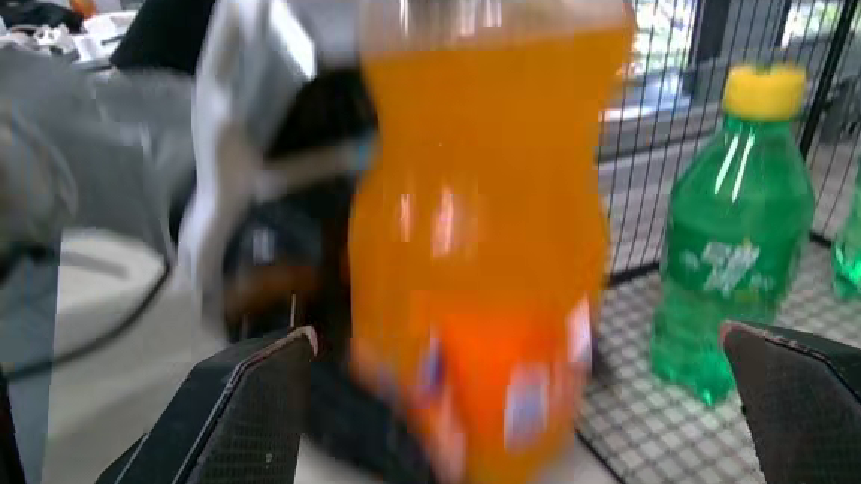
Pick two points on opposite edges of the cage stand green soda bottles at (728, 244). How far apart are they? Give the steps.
Real span ≈ 15.8 cm
Endpoints: (683, 386), (786, 66)
Apparent span = sqrt((786 - 683)^2 + (386 - 66)^2) = 336 px
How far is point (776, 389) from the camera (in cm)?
8.6
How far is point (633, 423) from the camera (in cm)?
29.6
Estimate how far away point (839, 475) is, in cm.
7.1
